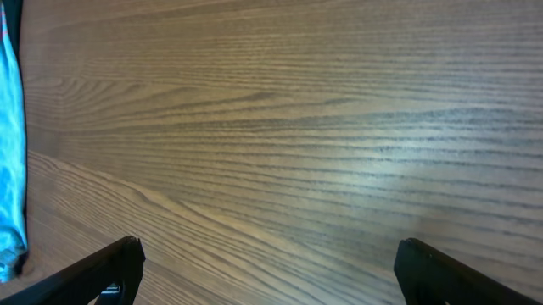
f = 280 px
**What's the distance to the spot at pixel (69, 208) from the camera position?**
37.7 centimeters.

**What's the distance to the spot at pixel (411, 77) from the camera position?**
19.8 centimeters.

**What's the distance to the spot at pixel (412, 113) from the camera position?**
19.6 centimeters.

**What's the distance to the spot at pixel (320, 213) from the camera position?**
21.9 centimeters.

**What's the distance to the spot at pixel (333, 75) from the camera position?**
22.5 centimeters.

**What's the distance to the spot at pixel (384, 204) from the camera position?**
19.8 centimeters.

